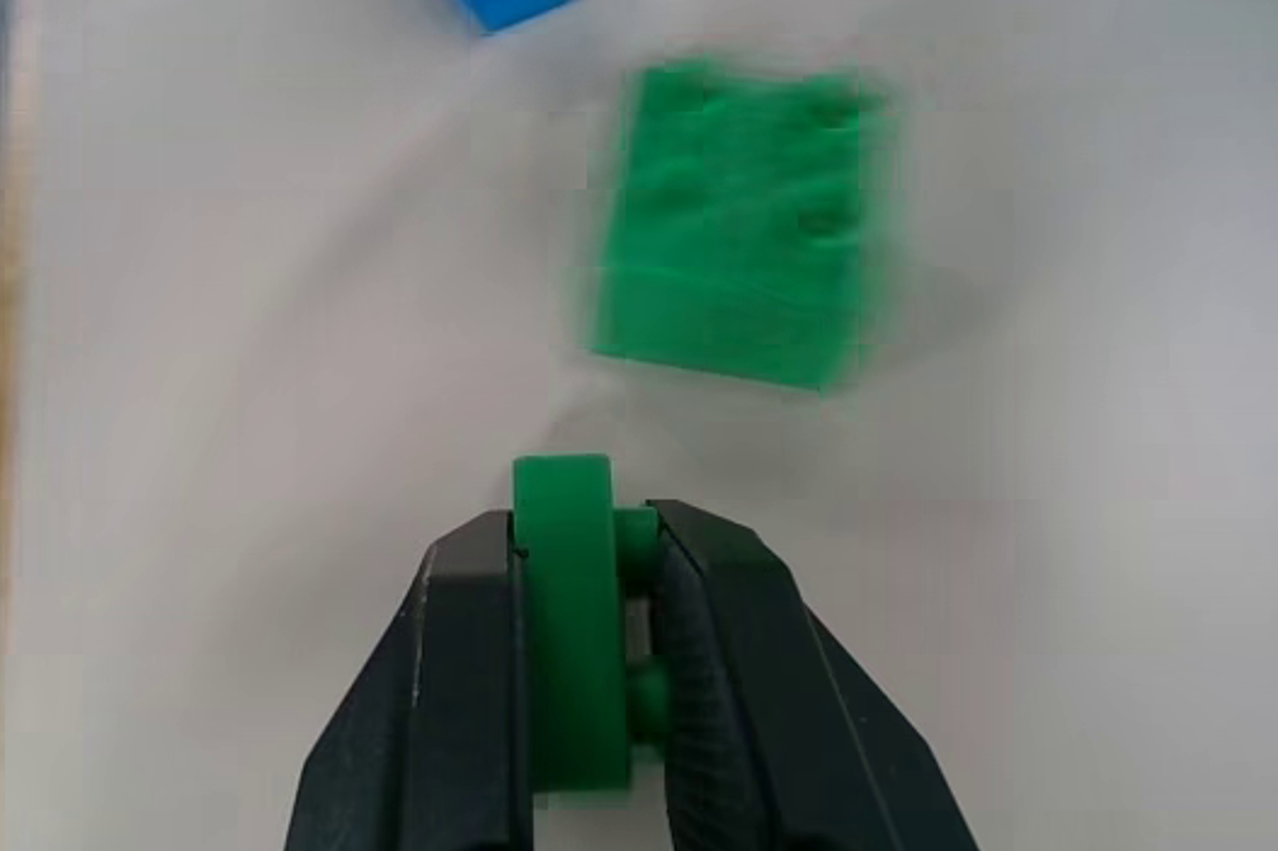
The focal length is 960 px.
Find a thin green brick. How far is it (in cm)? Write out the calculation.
Position in the image: (571, 619)
Opposite edges: (582, 454), (597, 790)
Size in the image = sqrt((597 - 582)^2 + (790 - 454)^2) = 336 px
True size: about 3.1 cm
Distance from the camera = focal length * true size / size in the image = 960 * 3.1 / 336 = 8.9 cm
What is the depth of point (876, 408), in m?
0.12
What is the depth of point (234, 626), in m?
0.11
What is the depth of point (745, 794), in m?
0.06
